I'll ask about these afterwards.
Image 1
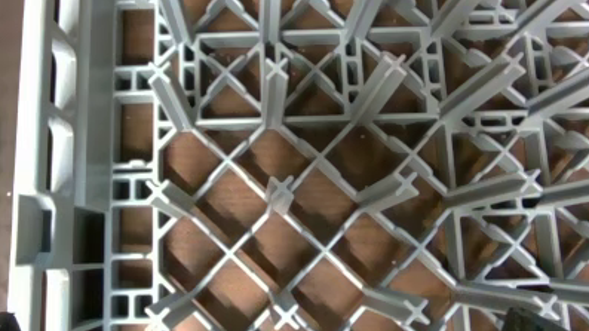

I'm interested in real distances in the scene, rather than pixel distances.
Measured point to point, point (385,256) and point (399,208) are 30 millimetres apart.
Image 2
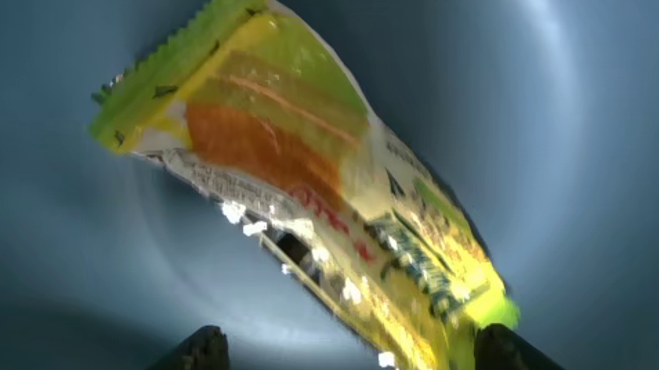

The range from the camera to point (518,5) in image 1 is 321 millimetres.
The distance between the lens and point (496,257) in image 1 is 292 millimetres.
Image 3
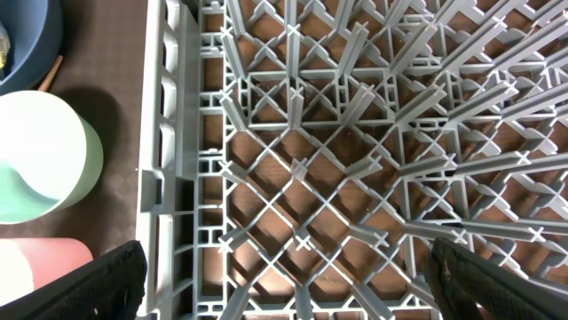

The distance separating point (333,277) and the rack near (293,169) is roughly 113 millimetres.
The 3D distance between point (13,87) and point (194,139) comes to 181 millimetres.
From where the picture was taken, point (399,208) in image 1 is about 298 millimetres away.
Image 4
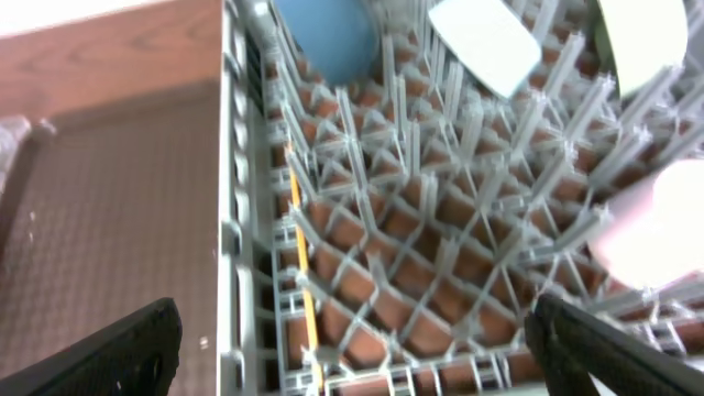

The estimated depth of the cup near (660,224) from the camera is 236 millimetres.
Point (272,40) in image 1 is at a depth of 296 millimetres.
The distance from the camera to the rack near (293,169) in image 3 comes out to 272 millimetres.
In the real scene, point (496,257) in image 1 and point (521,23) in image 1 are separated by 143 millimetres, point to point.
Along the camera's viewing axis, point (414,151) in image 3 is 292 millimetres out.
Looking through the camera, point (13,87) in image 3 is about 276 millimetres away.
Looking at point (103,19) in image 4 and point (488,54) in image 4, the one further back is point (103,19) in image 4.
